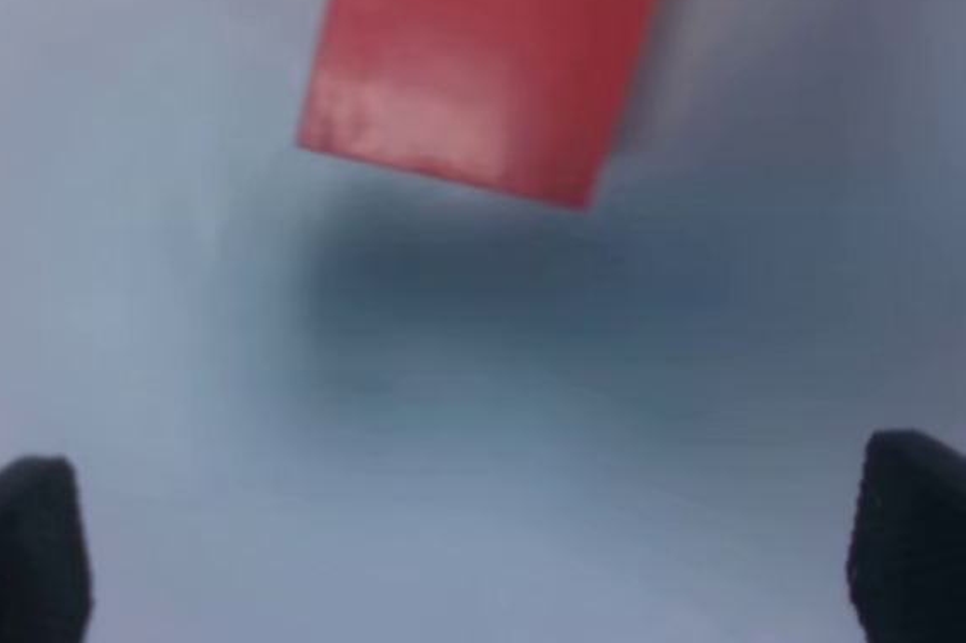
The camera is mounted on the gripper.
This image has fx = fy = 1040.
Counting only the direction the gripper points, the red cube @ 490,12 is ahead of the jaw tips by 1.2 in.
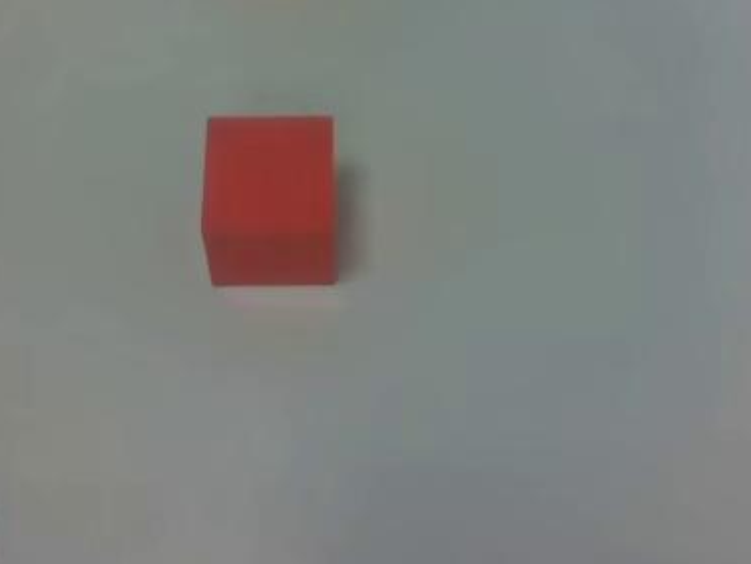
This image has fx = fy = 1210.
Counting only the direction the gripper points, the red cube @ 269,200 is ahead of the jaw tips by 9.1 in.
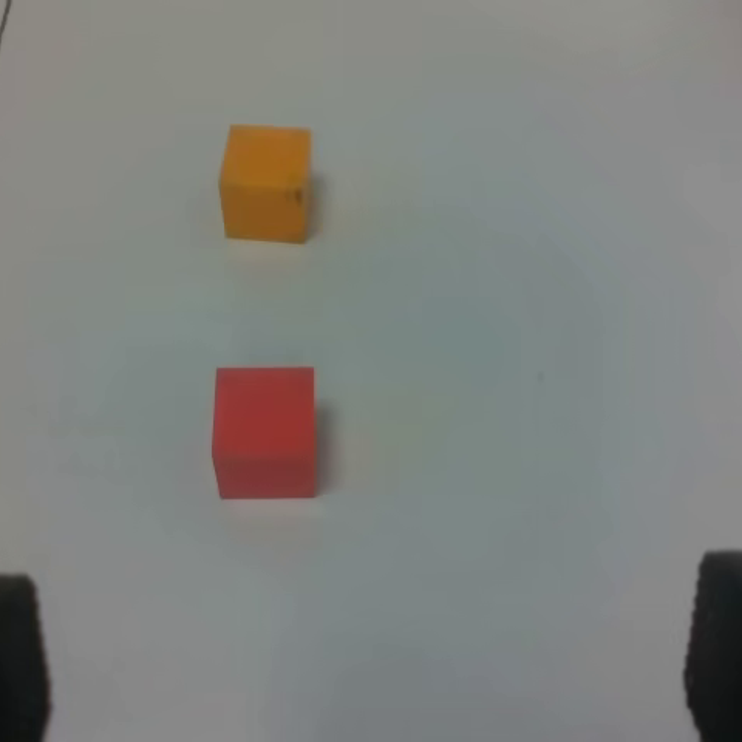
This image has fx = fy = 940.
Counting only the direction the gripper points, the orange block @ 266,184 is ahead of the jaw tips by 13.7 in.
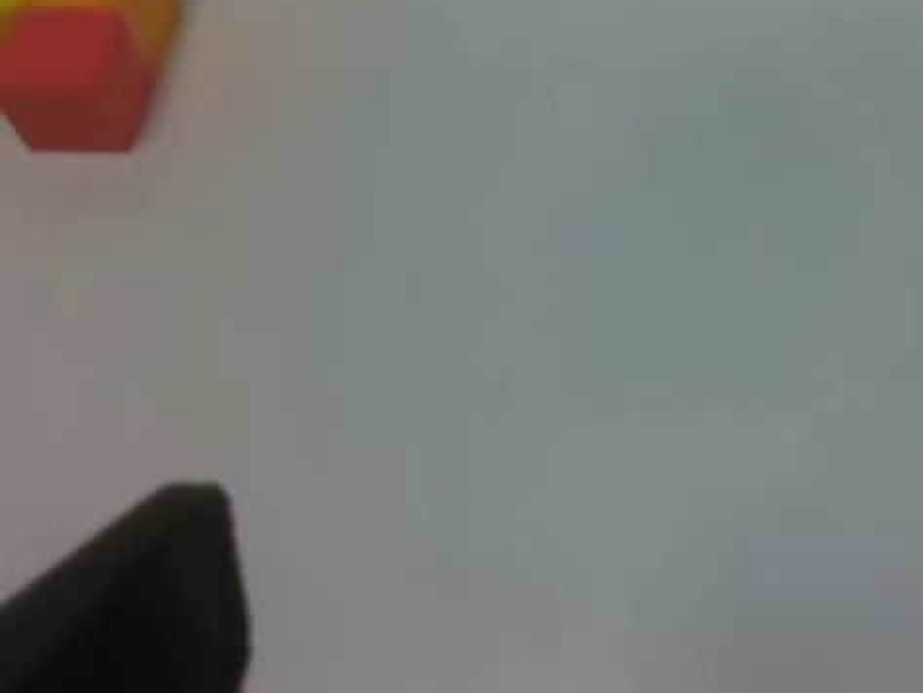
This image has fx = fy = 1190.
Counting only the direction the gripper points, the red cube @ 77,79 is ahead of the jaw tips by 13.2 in.
